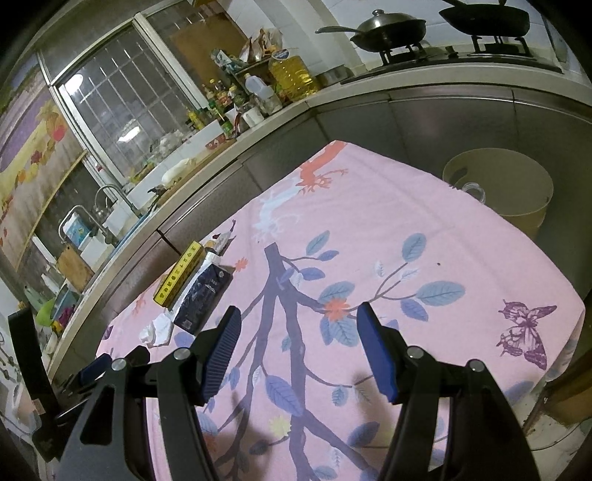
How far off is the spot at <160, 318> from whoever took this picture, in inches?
15.4 in

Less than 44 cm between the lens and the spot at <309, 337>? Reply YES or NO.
YES

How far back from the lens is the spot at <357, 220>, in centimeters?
30.7 cm

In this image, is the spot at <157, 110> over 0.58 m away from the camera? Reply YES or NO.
YES

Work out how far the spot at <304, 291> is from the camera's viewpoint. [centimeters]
27.4 cm

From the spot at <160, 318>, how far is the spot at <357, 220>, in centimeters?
41.5 cm

